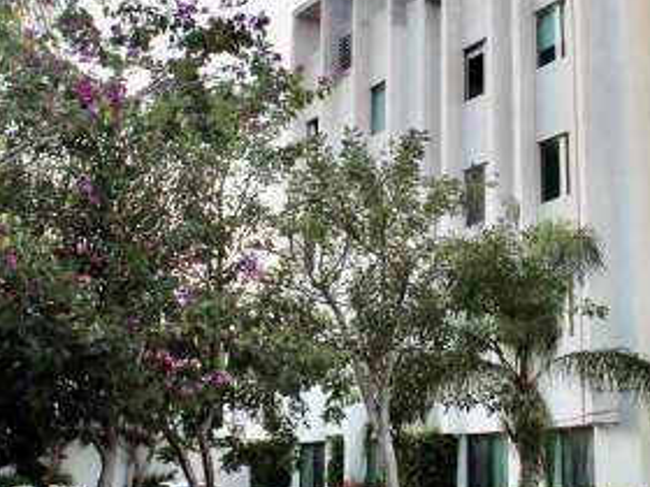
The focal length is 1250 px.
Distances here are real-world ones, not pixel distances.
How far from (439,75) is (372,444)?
9.45m

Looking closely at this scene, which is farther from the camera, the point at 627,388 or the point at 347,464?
the point at 347,464

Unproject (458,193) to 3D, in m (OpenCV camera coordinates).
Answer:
(2.23, -0.83, 20.80)

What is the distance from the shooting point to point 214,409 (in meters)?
18.8

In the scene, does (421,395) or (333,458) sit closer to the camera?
(421,395)

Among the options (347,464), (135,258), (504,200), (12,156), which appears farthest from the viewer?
(347,464)

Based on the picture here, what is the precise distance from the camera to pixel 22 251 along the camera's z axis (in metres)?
11.5

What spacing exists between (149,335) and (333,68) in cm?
2275

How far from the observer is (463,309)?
21.0 meters

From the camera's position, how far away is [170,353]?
15337 mm

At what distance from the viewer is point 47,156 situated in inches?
560

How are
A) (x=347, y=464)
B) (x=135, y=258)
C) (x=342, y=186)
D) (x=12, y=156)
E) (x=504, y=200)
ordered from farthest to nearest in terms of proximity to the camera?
1. (x=347, y=464)
2. (x=504, y=200)
3. (x=342, y=186)
4. (x=135, y=258)
5. (x=12, y=156)

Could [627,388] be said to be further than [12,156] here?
Yes

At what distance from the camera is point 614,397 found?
77.1 feet

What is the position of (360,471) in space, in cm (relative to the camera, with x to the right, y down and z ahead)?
(96, 590, 3274)

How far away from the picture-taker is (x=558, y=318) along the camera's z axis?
21183 mm

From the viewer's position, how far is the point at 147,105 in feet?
41.7

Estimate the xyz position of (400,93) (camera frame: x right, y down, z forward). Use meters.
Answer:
(1.99, -3.96, 32.91)

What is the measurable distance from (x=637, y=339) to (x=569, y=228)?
3.43 metres

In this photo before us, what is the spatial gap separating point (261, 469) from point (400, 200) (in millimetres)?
17816

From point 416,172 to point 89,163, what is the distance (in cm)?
752

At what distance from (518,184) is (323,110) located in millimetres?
10961

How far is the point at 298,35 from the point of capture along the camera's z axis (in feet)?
130
